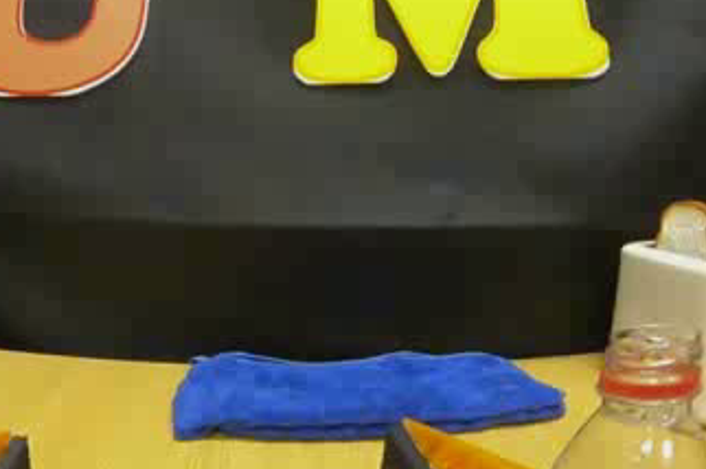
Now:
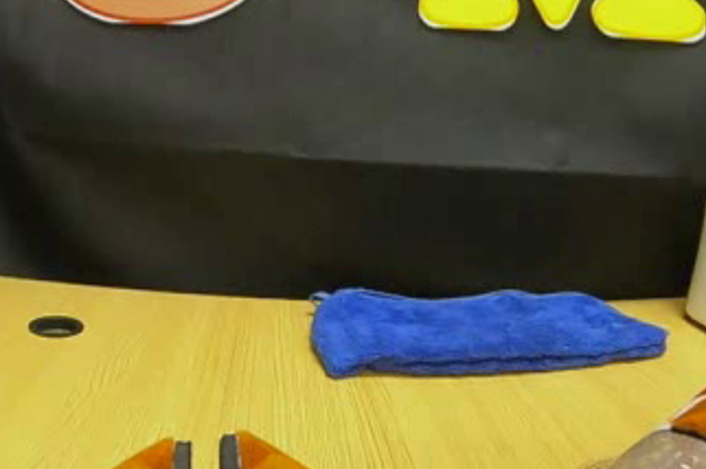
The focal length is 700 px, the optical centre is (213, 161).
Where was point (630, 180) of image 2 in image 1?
[530, 231]
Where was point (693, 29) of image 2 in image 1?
[595, 62]
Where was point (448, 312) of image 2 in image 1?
[320, 375]
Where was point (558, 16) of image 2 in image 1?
[440, 62]
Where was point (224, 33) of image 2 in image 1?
[106, 102]
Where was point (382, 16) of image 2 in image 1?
[259, 76]
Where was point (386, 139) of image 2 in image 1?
[264, 198]
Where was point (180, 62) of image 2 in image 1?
[67, 132]
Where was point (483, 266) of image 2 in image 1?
[376, 325]
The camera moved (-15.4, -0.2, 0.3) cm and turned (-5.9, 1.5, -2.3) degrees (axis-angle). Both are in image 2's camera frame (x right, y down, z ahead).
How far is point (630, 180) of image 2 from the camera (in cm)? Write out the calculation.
Match in image 1: (530, 231)
Lens distortion: too large to triangulate
Estimated depth ≈ 68.9 cm
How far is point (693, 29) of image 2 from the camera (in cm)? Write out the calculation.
Match in image 1: (595, 62)
Lens distortion: too large to triangulate
Estimated depth ≈ 65.8 cm
